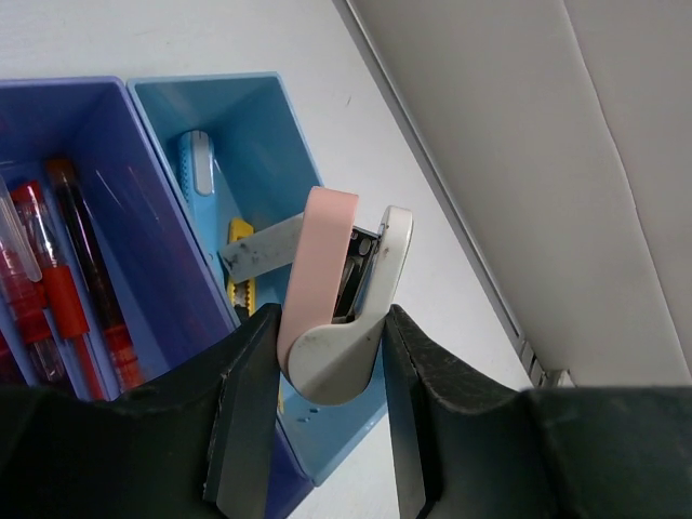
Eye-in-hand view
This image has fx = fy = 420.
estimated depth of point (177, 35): 24.3 centimetres.
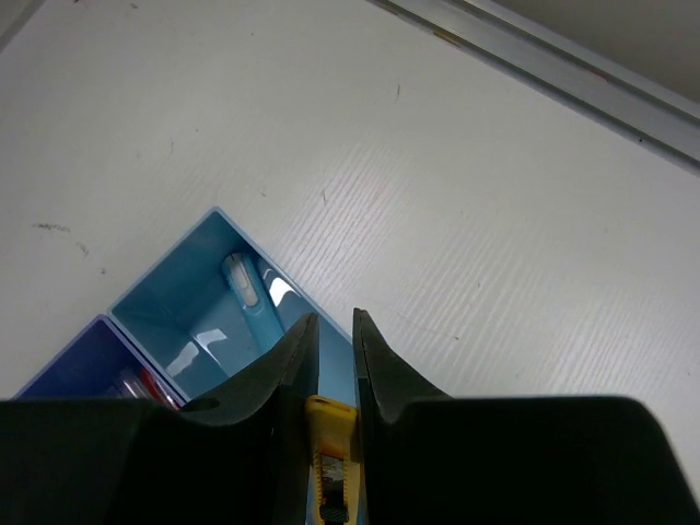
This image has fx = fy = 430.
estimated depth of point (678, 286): 27.0 centimetres.
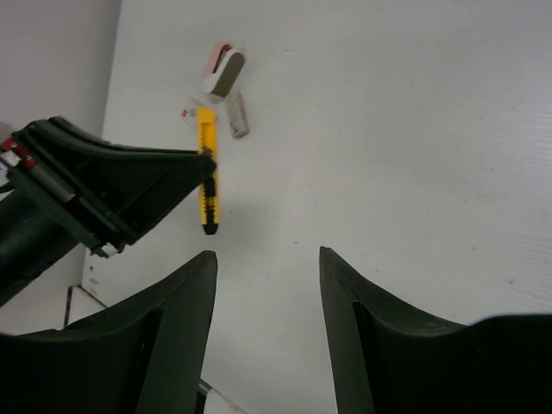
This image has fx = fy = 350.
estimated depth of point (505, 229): 26.0 centimetres.
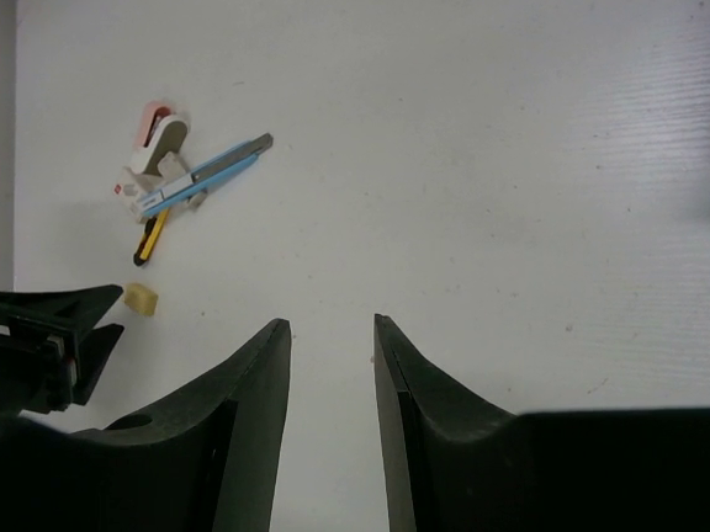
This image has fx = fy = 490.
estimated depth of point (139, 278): 47.4 centimetres.
